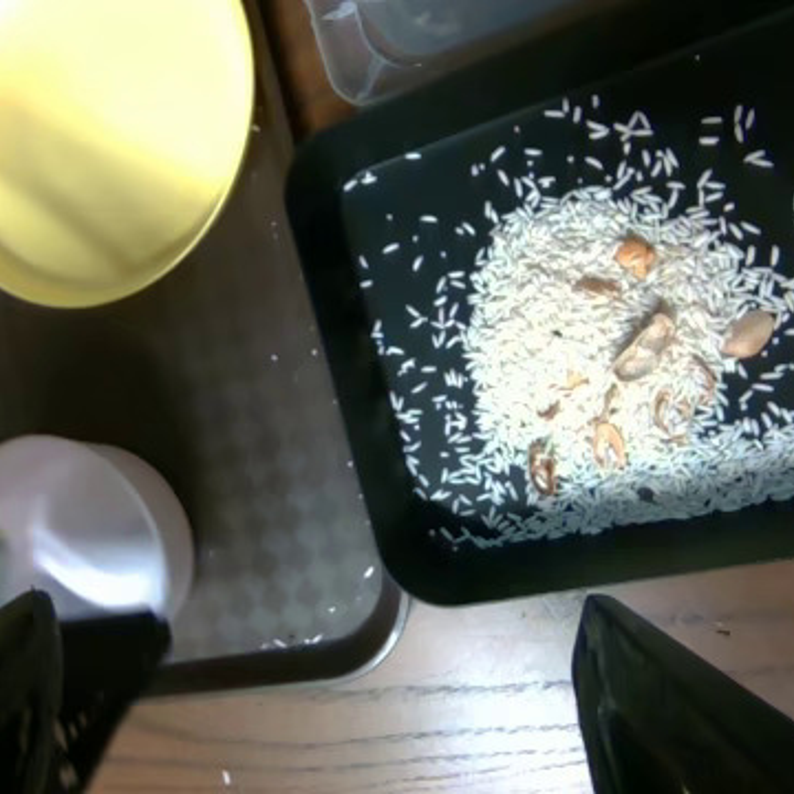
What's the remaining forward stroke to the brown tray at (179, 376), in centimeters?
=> 24.0 cm
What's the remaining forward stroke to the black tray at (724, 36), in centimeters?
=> 21.2 cm
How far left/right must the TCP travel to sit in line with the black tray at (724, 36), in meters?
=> 0.147 m to the right
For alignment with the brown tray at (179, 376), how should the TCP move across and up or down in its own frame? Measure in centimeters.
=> 6.3 cm to the left, 6.2 cm down
